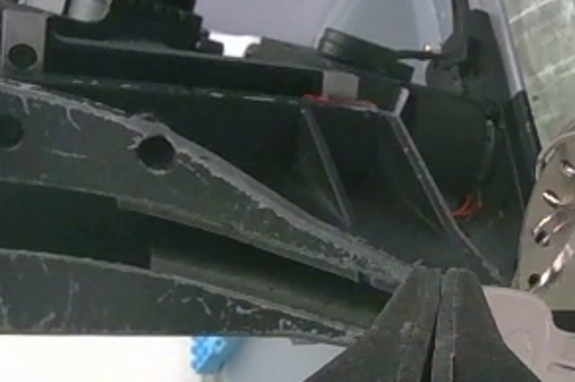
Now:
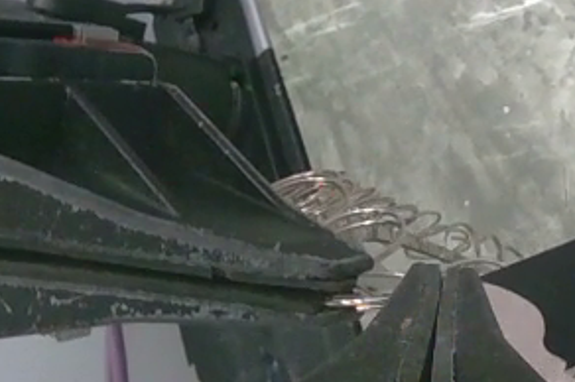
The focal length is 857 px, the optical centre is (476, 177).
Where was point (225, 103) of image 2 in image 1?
[479, 139]
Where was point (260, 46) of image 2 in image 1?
[515, 88]
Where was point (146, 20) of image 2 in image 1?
[415, 66]
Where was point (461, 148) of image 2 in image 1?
out of view
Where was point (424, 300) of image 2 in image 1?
on the gripper
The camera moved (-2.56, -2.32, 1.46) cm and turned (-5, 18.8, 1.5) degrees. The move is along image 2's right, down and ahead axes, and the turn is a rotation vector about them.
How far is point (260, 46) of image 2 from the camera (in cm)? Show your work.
Same point in image 1: (515, 88)
Lens distortion: small
Corrected for the turn = (515, 88) rotated by (5, -18.8, -1.5) degrees = (222, 8)
Disparity in x = 222 - 260 = -38 px
Pixels from centre = 222 - 476 = -254 px
Depth = (focal length * move right - pixels from centre * move ahead) / disparity = (857 * (-2.56) - (-254) * 1.46) / (-38) = (-2193.92 - (-370.84)) / (-38) = -1823.08 / (-38) = 48.0 cm
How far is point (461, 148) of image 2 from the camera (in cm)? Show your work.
Same point in image 1: out of view, so can't triangulate
Depth by eye ~ 38.4 cm
